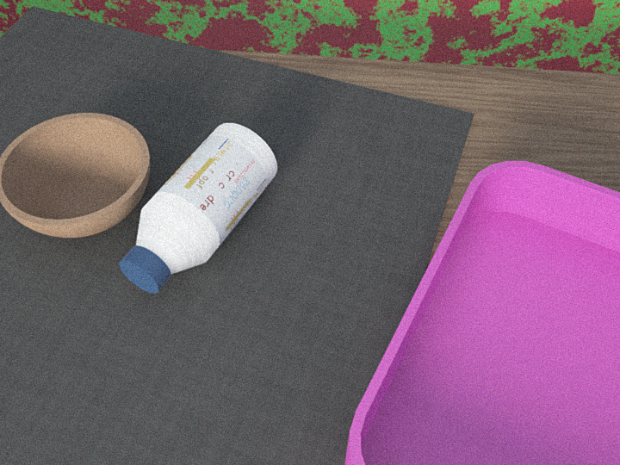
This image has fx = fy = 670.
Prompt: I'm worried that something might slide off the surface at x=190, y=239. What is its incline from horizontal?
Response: 59°

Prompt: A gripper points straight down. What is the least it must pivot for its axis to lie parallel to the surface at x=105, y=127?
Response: 11°

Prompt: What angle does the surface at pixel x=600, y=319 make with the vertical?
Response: 90°

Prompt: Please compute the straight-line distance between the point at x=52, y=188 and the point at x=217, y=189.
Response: 138 mm

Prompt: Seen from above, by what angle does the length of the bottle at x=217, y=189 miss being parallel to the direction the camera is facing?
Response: 29°

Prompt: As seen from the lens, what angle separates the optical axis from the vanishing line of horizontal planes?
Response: 53°

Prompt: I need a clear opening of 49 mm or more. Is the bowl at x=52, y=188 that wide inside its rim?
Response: Yes

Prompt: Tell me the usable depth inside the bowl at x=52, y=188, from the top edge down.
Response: 38 mm

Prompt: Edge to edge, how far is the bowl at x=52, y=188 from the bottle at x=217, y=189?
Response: 9 mm

